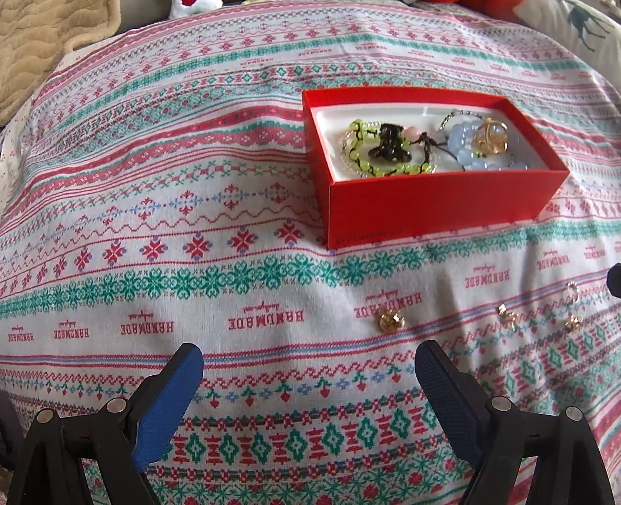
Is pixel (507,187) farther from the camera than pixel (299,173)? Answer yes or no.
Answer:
no
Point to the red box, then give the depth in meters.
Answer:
(434,206), 0.15 metres
